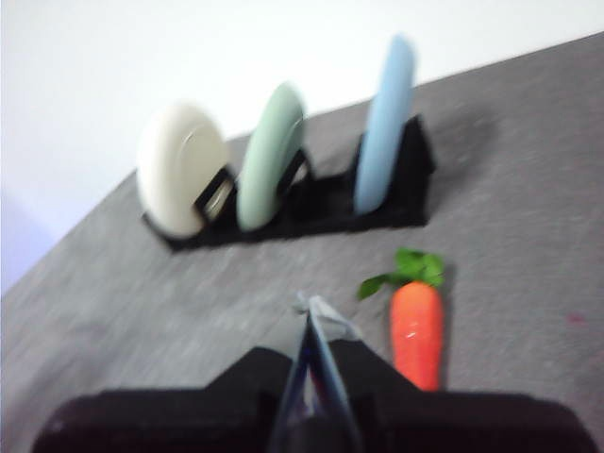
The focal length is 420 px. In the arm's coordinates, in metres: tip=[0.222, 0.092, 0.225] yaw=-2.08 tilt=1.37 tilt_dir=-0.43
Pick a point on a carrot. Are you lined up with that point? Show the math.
Carrot: at (417, 329)
Spot straight below the gripper: below the image
Gap right in the image ≈ 0.025 m
Gap up in the image ≈ 0.138 m
Image right, in the arm's axes = (cos(yaw), sin(yaw)) = (cos(-2.08), sin(-2.08)) = (-0.487, -0.873)
Image up, in the arm's axes = (-sin(yaw), cos(yaw)) = (0.873, -0.487)
Move = gap right × image right + gap up × image up = 0.025 × (-0.487, -0.873) + 0.138 × (0.873, -0.487) = (0.108, -0.089) m
Goal = tip + move = (0.222, 0.092) + (0.108, -0.089) = (0.330, 0.003) m
Distance to move = √(0.108² + (-0.089)²) = 0.140 m
Lined up (within 0.02 m)? 0.140 ≥ 0.02, so no
